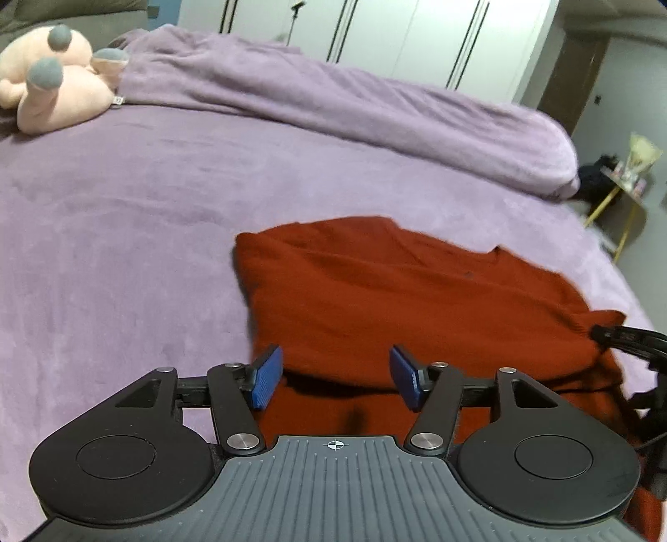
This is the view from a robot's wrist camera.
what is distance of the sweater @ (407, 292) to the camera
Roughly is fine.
Its depth is about 27 cm.
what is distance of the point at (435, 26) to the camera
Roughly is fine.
Its depth is about 141 cm.
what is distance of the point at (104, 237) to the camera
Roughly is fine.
Its depth is about 25 cm.
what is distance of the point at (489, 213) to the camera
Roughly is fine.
Its depth is about 52 cm.
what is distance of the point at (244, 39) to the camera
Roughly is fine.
Its depth is about 78 cm.
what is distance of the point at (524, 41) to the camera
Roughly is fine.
Its depth is about 131 cm.
